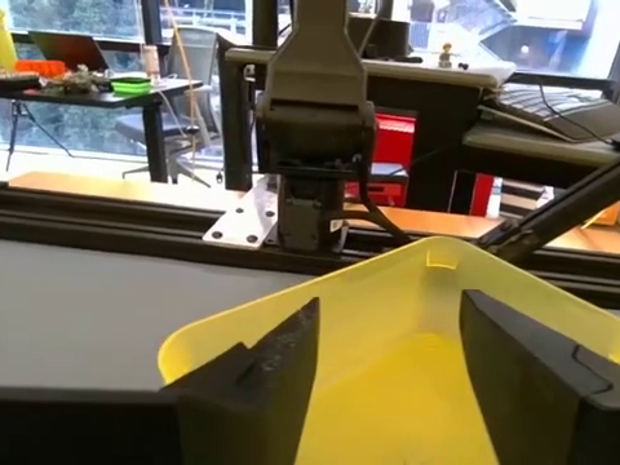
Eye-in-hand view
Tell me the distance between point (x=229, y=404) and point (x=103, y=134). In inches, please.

134.3in

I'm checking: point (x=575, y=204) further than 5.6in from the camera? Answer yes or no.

yes

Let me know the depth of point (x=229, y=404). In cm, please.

4.6cm

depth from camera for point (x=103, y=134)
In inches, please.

120.4in

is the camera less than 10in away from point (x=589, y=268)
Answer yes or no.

no

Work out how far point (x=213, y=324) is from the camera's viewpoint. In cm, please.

17.9cm

